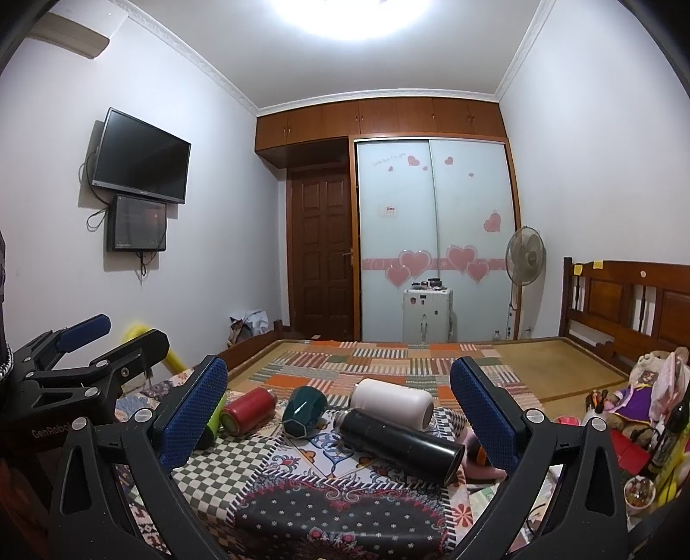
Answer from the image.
**Question:** Estimate the distance from the camera to the spot at (540, 254). [metres] Number only.
**Answer:** 1.55

**Question:** What is the depth value of the spot at (251, 162)? [metres] Number only.
**Answer:** 2.45

**Question:** Report the depth value at the spot at (473, 213). [metres] Number only.
**Answer:** 2.12

**Question:** Between the spot at (251, 162) and the spot at (366, 98), how far is it? [metres] Number only.
**Answer:** 1.35

**Question:** Give me the range from the camera to the spot at (400, 299). [metres] Number only.
**Answer:** 2.35

**Question:** How much more remote from the camera is the spot at (349, 235) than the spot at (366, 98)? [metres] Number only.
**Answer:** 0.81

**Question:** depth of the spot at (215, 219)
[metres] Number only.
**Answer:** 1.96

**Question:** What's the straight distance from the spot at (400, 299) over to the spot at (349, 235)? [metres] Number only.
**Answer:** 1.04

